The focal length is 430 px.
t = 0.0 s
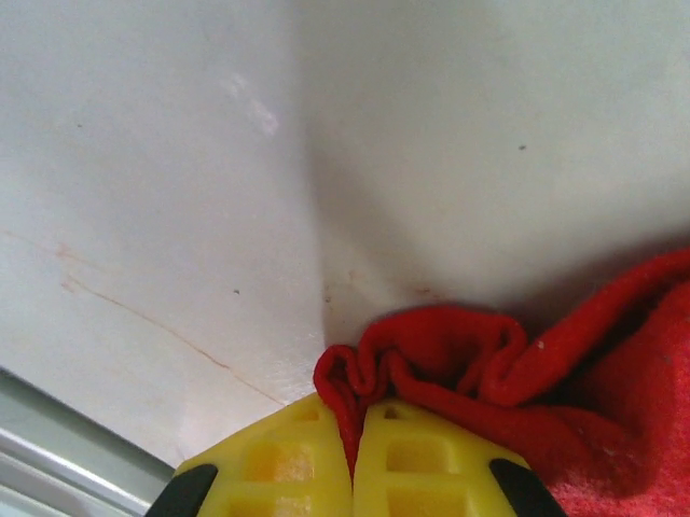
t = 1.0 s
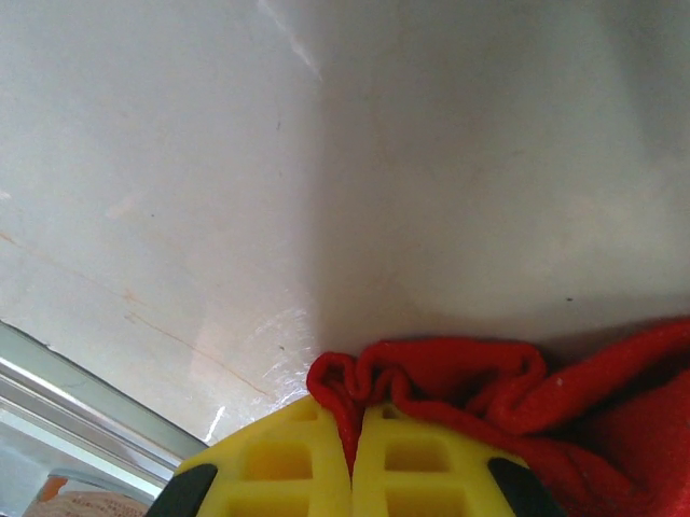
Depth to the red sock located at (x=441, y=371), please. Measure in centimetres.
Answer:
7.6 centimeters
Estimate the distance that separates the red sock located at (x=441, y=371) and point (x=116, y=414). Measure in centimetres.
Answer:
13.8 centimeters
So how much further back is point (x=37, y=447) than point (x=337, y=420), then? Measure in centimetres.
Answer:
13.4 centimeters
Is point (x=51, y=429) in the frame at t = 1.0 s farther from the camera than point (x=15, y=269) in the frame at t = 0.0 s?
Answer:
yes
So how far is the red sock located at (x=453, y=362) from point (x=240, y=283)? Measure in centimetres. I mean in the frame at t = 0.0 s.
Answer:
4.3 centimeters
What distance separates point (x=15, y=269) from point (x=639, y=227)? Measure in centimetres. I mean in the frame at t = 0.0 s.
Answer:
11.7 centimeters
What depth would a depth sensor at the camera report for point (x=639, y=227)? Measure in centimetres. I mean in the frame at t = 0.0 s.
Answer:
6.5 centimeters
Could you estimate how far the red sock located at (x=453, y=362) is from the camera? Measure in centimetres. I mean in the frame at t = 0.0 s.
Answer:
8.1 centimeters
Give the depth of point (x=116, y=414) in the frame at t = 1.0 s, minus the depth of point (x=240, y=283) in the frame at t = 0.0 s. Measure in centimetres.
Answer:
7.6 centimeters
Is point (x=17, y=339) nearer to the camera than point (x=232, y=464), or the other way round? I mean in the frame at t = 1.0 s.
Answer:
point (x=232, y=464)
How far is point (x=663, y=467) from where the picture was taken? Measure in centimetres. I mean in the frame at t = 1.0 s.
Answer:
6.4 centimeters
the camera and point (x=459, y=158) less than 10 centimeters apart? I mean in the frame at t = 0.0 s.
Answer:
yes
